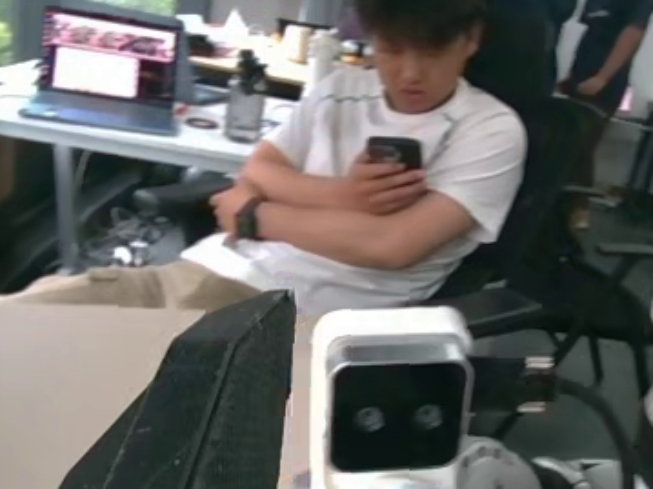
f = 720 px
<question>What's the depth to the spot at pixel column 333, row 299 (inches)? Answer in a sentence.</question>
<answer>Relative to the camera, the spot at pixel column 333, row 299 sits at a depth of 44.9 inches.</answer>
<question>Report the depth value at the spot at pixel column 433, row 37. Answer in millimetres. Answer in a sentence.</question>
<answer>From the viewpoint of this photo, the spot at pixel column 433, row 37 is 1097 millimetres away.</answer>
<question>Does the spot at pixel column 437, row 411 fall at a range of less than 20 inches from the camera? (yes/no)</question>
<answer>yes</answer>
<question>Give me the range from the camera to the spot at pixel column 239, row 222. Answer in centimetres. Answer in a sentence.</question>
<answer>The spot at pixel column 239, row 222 has a depth from the camera of 118.9 centimetres.</answer>
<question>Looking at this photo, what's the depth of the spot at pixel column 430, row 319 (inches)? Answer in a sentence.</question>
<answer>Measured from the camera, the spot at pixel column 430, row 319 is 9.3 inches away.</answer>
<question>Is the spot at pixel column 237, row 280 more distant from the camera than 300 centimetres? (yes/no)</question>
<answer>no</answer>
